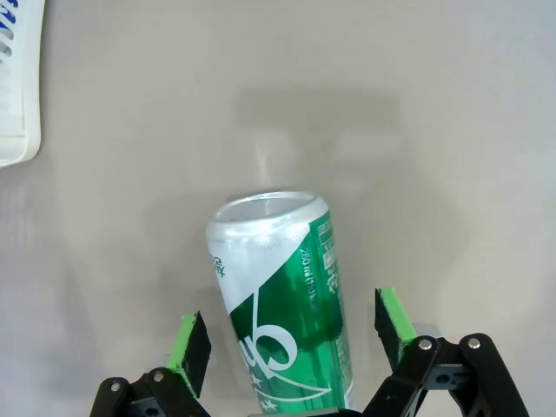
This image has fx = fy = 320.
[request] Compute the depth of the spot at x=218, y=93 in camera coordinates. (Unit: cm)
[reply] Depth: 14.7 cm.
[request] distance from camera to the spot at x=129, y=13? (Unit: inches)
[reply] Estimated at 5.4 in.
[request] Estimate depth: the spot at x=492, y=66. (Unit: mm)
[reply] Roughly 136 mm from the viewpoint.
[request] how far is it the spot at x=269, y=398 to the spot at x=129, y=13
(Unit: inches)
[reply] They're about 8.4 in apart.
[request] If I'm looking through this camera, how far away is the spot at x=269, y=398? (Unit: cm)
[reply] The depth is 13.0 cm.
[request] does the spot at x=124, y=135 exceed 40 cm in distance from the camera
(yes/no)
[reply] No
